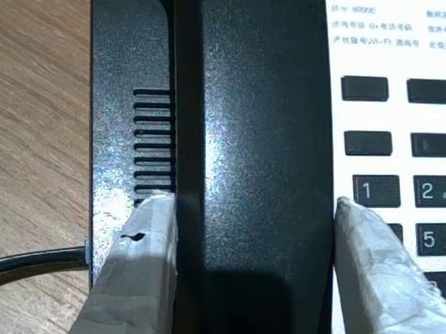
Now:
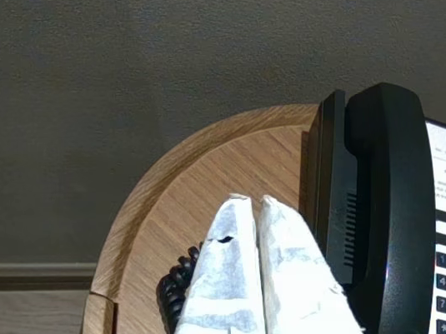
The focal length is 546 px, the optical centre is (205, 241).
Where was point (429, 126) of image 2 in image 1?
out of view
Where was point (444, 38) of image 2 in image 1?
out of view
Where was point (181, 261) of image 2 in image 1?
out of view
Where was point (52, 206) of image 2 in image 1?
out of view
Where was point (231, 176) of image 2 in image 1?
out of view
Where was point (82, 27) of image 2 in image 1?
out of view
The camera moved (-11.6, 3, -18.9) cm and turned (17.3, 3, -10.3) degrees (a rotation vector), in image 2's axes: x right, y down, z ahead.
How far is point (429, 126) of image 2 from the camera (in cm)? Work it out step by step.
Same point in image 1: out of view, so can't triangulate
Depth ≈ 39.2 cm
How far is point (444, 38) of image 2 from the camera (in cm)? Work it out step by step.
Same point in image 1: out of view, so can't triangulate
Depth ≈ 51.4 cm
